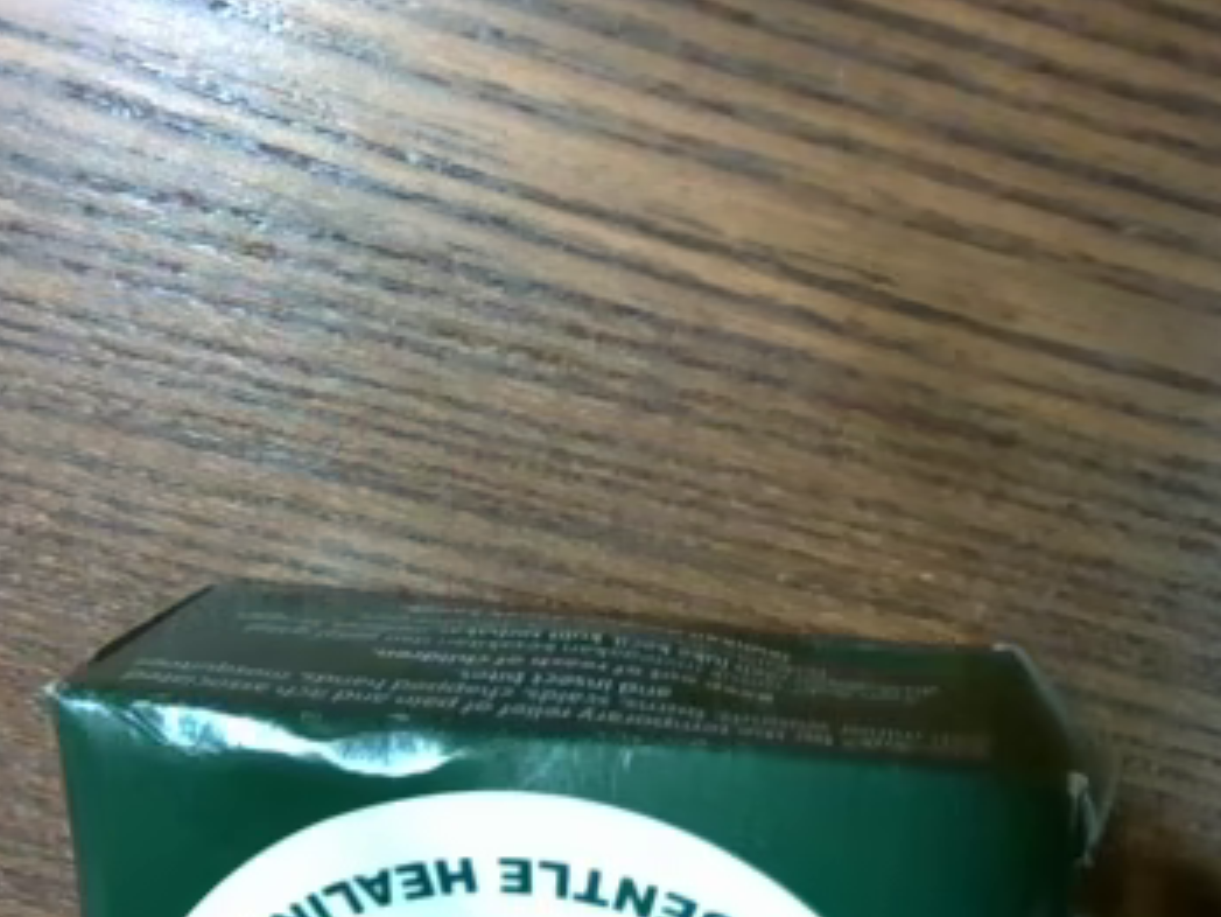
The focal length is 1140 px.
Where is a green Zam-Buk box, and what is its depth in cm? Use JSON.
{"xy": [572, 894], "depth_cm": 7.4}
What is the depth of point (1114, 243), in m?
0.09
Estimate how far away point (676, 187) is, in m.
0.09
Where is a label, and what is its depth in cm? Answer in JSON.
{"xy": [456, 869], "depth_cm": 7.4}
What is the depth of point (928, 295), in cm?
8.9
